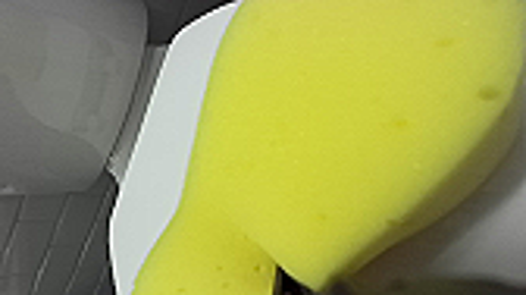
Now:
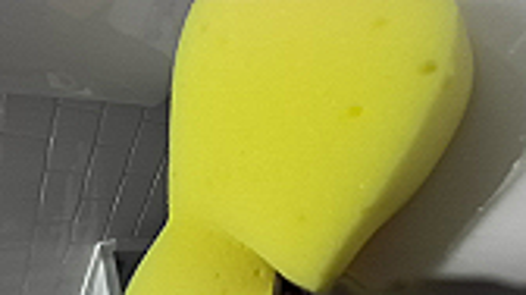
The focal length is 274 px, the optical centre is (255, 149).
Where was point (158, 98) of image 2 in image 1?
[86, 184]
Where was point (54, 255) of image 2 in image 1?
out of view
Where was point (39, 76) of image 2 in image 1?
out of view
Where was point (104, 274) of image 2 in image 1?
out of view
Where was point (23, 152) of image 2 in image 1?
out of view
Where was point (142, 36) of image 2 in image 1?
[68, 139]
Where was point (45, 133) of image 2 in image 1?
out of view
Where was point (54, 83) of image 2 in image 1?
out of view
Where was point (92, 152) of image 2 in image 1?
[14, 226]
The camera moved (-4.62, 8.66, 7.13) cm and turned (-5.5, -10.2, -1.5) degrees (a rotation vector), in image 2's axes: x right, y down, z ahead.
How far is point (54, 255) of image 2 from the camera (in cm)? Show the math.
Match in image 1: out of view, so can't triangulate
Depth ≈ 72.3 cm
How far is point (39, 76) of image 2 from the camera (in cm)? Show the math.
Match in image 1: out of view, so can't triangulate
Depth ≈ 34.1 cm
